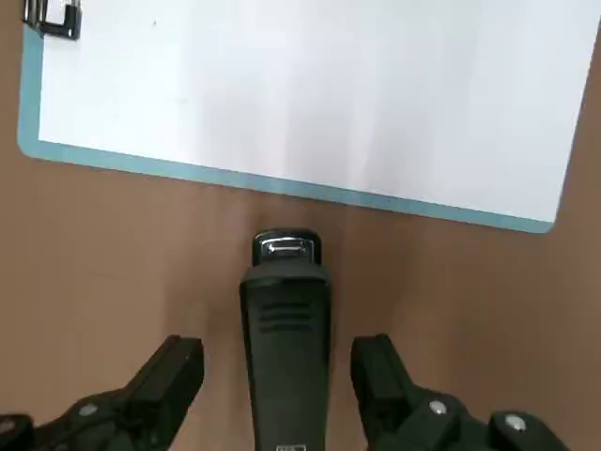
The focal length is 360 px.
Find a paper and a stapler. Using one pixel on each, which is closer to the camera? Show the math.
Paper: pixel (311, 93), depth ≈ 20.0 cm
Stapler: pixel (284, 348), depth ≈ 14.4 cm
Compare the depths: 14.4 < 20.0
Answer: stapler
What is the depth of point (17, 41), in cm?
19.1
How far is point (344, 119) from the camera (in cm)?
20.3
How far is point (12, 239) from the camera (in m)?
0.20
